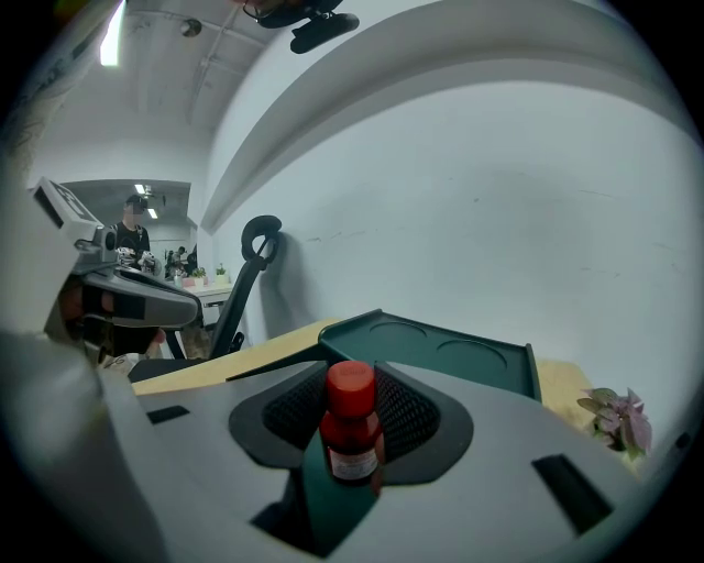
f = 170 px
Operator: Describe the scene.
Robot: A gripper holds a small red bottle in front of a light wooden table with a dark green tray on it. A plain white wall rises behind the table, with a pinkish plant at the right. On the left there is some grey equipment, and a person in dark clothing stands in the background.
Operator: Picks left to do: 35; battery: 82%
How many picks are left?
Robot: There are 35 picks left to do.
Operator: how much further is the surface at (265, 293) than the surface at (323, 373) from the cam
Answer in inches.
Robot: 27.9 inches
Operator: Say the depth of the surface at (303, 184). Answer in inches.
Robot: 21.6 inches
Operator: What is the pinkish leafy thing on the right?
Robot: A potted-style plant
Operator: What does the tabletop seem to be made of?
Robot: Light-coloured wood
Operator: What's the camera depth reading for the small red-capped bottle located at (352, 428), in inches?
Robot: 3.7 inches
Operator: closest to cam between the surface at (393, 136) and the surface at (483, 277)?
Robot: The surface at (483, 277)
